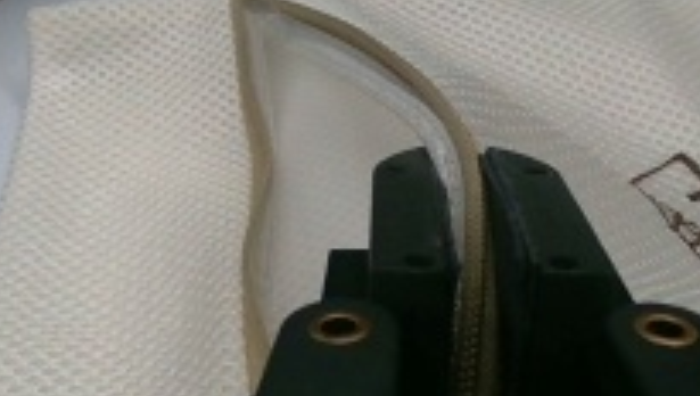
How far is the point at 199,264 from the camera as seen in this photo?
0.201m

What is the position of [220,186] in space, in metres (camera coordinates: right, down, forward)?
(-0.038, -0.004, 0.220)

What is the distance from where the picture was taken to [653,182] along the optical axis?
208mm

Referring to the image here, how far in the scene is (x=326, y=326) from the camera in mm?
73

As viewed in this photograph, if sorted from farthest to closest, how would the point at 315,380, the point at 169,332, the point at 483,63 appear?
1. the point at 483,63
2. the point at 169,332
3. the point at 315,380

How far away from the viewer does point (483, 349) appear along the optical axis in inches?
3.31

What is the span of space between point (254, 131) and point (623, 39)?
0.425ft

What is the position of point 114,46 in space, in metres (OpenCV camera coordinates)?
(-0.079, -0.051, 0.255)

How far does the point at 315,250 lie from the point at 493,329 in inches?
4.54

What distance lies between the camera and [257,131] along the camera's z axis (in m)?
0.231

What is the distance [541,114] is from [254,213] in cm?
9.4

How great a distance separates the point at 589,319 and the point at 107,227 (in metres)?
0.168

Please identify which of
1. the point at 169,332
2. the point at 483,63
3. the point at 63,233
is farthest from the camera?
the point at 483,63

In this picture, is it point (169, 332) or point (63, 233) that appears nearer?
point (169, 332)

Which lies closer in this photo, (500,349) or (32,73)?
(500,349)

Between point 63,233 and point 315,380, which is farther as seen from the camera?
point 63,233

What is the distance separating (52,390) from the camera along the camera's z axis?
18.1cm

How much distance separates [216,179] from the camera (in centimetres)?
22.2

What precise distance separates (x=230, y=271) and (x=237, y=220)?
0.018 meters

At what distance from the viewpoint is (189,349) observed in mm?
183

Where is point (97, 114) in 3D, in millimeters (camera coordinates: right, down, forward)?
(-81, -27, 245)

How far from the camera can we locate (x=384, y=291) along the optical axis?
78 mm

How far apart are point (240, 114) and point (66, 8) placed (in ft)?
0.249
